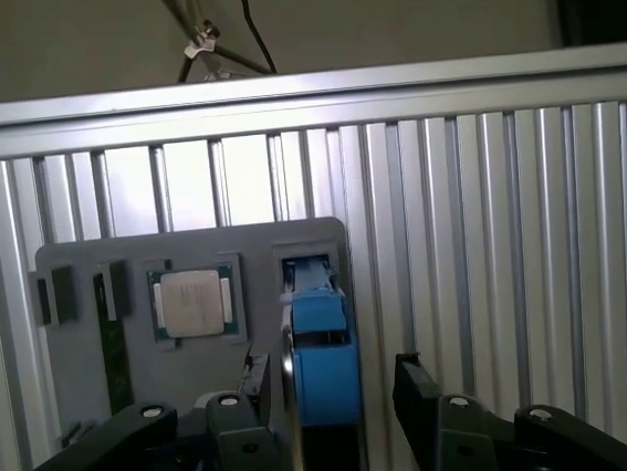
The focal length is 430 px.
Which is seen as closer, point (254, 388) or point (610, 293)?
point (254, 388)

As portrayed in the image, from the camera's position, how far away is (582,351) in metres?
0.311

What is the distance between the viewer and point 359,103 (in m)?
0.291

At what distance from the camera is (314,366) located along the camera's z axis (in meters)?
0.139

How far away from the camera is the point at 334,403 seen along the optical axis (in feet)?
0.460

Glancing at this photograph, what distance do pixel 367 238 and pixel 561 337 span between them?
15.6 centimetres

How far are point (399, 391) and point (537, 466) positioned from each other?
4.4 centimetres

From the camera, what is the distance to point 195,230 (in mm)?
285

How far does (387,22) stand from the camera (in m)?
1.041

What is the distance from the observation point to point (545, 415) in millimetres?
97

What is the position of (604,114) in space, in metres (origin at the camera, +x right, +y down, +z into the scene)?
(0.199, -0.083, 0.299)

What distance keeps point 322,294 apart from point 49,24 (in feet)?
3.934

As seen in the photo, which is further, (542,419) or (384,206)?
(384,206)

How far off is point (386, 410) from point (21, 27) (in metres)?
1.216

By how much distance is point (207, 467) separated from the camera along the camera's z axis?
97 millimetres

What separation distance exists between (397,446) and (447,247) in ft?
0.480

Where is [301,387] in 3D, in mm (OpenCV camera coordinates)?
(-4, 49, 139)

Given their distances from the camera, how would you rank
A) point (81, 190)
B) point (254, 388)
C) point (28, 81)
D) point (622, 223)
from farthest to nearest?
point (28, 81), point (622, 223), point (81, 190), point (254, 388)

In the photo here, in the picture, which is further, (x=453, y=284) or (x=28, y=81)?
(x=28, y=81)

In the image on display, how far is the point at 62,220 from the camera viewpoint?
11.28 inches

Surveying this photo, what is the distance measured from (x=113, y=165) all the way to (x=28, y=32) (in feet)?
3.355

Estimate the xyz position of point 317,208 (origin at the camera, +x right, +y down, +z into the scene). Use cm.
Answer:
(0.3, -1.8, 29.4)

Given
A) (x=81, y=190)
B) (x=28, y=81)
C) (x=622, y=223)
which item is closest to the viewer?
(x=81, y=190)
